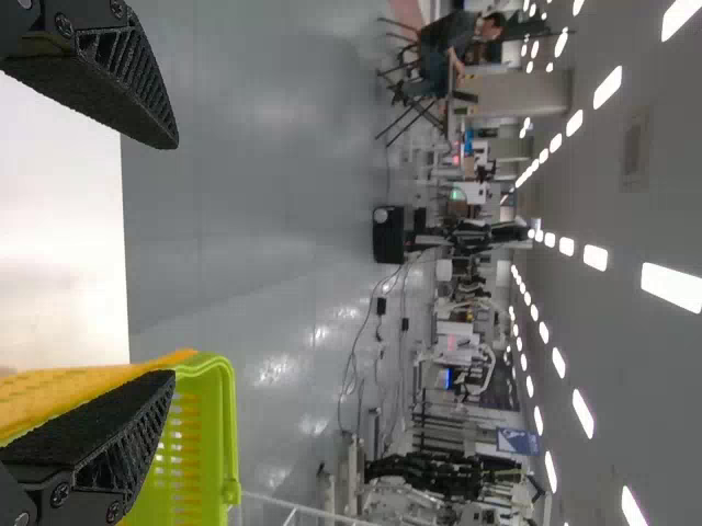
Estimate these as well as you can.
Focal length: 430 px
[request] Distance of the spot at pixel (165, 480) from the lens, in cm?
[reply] The depth is 39.7 cm.
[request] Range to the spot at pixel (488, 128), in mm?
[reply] Maybe 8614 mm.
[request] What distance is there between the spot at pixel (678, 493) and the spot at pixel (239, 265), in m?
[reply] ~3.985 m
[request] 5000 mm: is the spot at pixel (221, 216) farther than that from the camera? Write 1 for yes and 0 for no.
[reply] 0
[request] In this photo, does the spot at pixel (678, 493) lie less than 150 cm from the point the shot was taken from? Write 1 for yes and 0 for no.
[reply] 0
